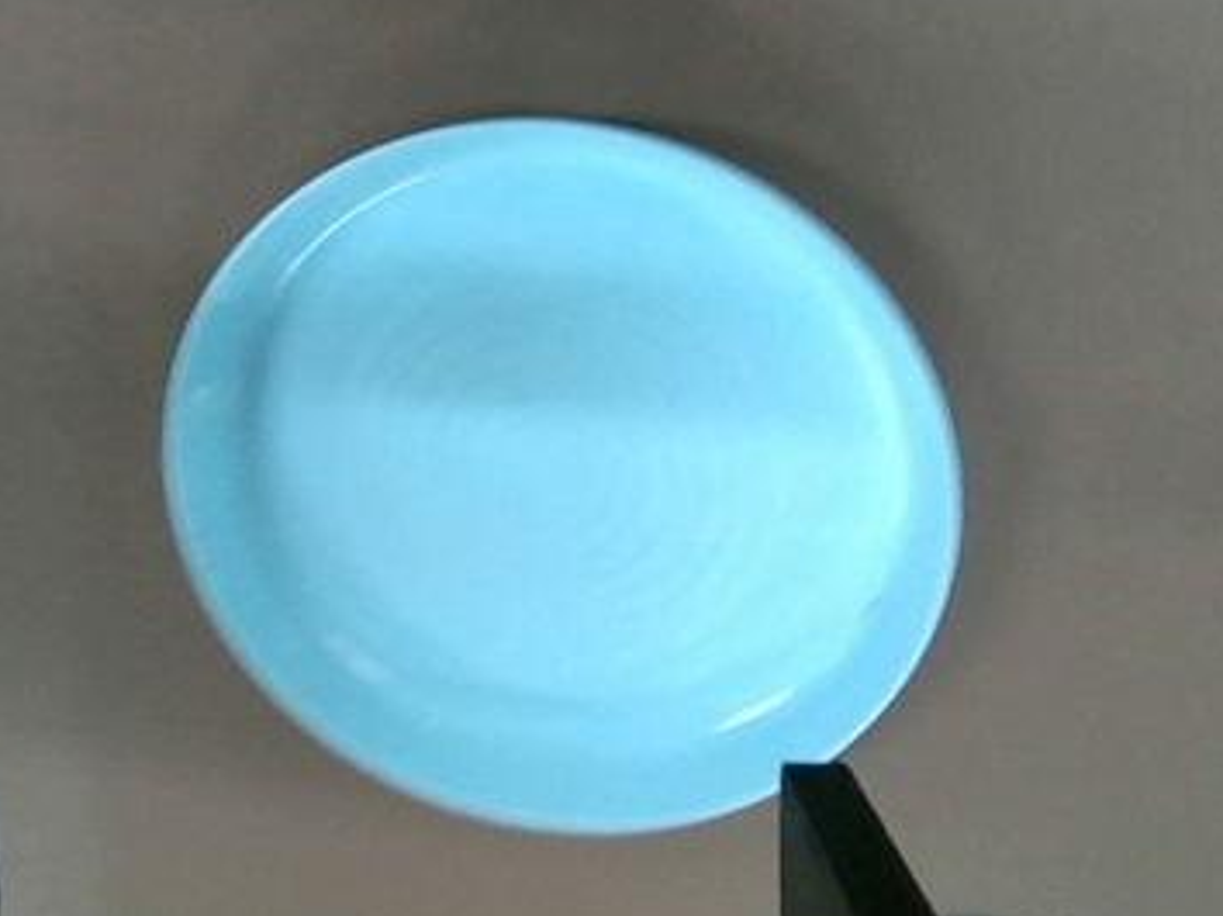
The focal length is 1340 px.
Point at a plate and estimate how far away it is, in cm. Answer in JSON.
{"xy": [561, 451], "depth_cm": 32.2}
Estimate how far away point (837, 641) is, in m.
0.32
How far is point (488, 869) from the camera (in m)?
0.38
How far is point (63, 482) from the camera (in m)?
0.36
